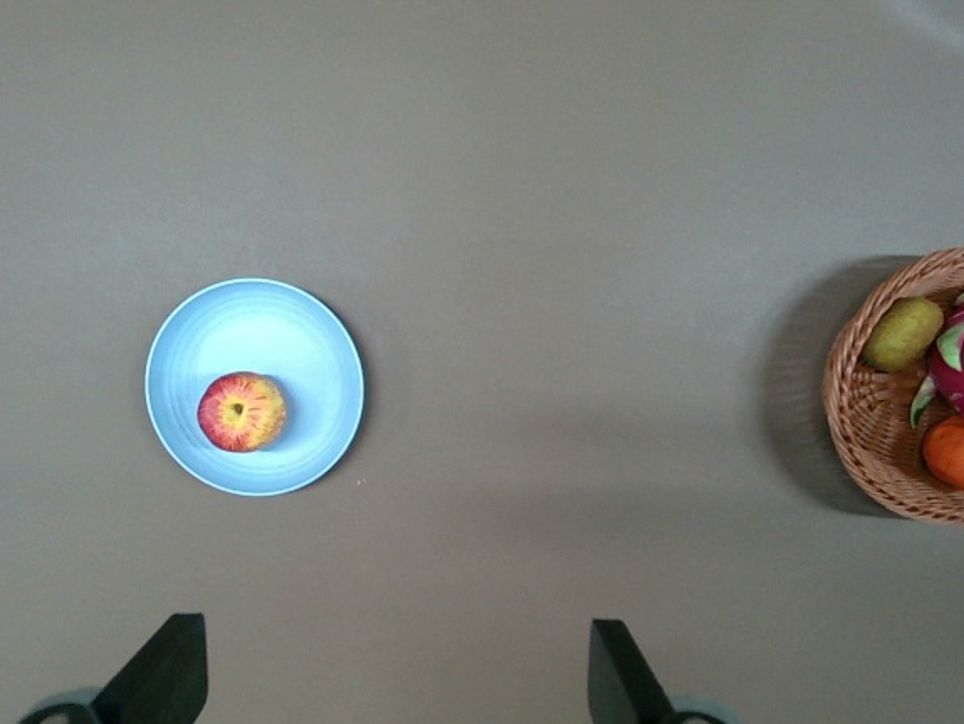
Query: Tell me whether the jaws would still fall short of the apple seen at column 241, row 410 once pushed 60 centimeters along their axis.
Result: No.
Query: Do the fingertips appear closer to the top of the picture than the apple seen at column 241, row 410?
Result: No.
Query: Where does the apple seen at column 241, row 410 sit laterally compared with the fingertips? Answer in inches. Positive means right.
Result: -6.3
